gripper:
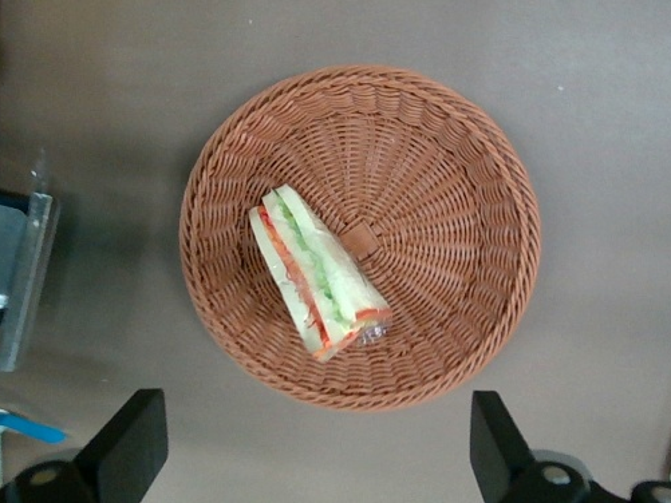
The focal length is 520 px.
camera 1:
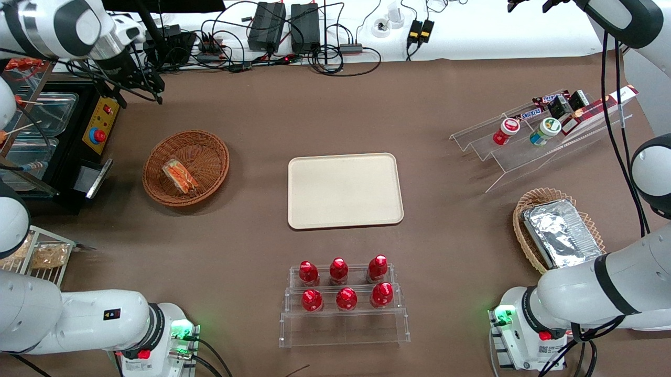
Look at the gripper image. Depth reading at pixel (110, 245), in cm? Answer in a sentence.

The estimated depth of pixel (110, 245) from the camera is 49.9 cm.

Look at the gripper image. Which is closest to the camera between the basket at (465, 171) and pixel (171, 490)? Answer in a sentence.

When the basket at (465, 171) and pixel (171, 490) are compared by distance to the camera, the closer is the basket at (465, 171).

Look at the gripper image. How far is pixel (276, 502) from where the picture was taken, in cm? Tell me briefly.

Pixel (276, 502) has a depth from the camera of 56.7 cm.

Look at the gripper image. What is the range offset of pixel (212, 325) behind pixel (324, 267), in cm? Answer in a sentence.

The difference in camera distance, pixel (212, 325) minus pixel (324, 267), is 6.1 cm.

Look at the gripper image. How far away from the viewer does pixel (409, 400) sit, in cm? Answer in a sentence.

Seen from the camera, pixel (409, 400) lies at a depth of 45.7 cm.

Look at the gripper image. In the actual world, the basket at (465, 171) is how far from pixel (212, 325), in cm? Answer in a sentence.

The distance of the basket at (465, 171) from pixel (212, 325) is about 25.5 cm.

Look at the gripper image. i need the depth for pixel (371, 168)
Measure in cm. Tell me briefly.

The depth of pixel (371, 168) is 43.9 cm.

